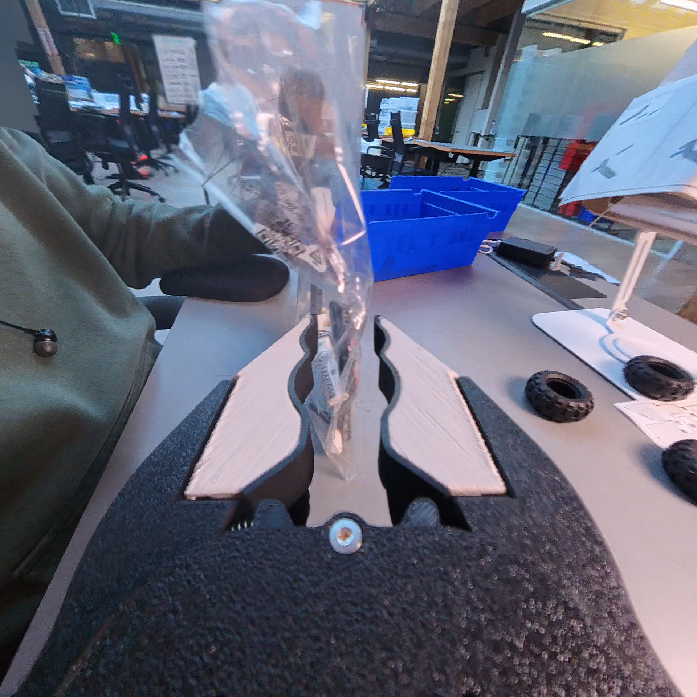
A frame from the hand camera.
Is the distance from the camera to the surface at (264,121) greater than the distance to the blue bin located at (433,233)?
No.
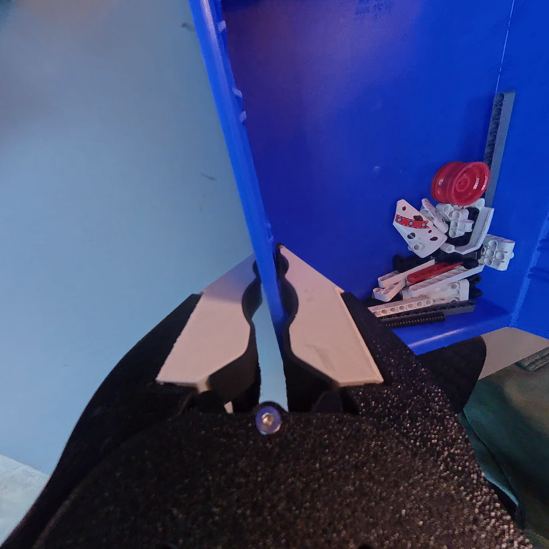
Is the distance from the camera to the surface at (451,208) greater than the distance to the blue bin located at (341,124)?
Yes.
